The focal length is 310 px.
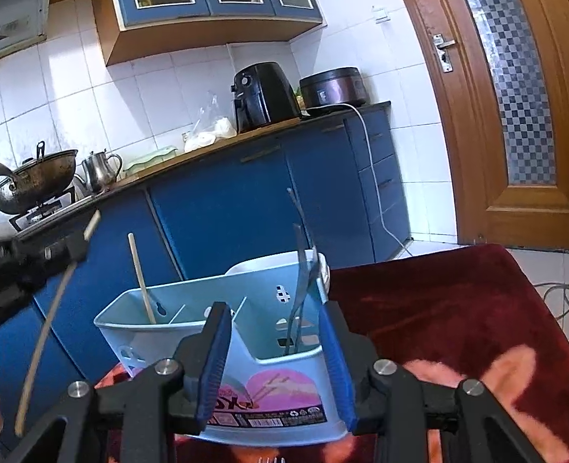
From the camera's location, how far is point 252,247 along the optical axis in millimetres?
922

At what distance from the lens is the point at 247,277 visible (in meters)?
0.231

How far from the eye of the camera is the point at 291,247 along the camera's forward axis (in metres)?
1.028

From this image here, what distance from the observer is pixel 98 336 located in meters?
0.620

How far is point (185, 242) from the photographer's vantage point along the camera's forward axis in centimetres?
77.4

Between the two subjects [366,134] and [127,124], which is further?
[366,134]

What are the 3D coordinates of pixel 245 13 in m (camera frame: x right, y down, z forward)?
(-0.158, -0.934, 1.051)

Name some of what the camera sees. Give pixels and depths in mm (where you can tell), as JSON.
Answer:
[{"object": "dark red patterned cloth", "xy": [471, 311], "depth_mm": 286}, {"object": "white bowl", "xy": [267, 263]}, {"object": "chopstick", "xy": [44, 326]}, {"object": "light blue utensil holder", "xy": [154, 350], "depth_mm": 195}, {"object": "wooden door", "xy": [506, 87], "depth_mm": 926}]

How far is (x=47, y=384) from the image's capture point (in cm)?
51.6

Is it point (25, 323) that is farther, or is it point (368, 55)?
point (368, 55)

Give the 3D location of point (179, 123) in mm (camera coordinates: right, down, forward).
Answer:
(-463, -480, 1233)

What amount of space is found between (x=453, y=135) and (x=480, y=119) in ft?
0.545

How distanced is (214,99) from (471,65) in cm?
112.5

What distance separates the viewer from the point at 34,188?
605mm

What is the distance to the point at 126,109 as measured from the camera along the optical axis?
1.068 meters

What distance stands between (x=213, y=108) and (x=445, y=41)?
3.473 ft

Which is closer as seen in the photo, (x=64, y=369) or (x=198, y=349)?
(x=198, y=349)

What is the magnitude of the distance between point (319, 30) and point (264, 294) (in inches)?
67.17
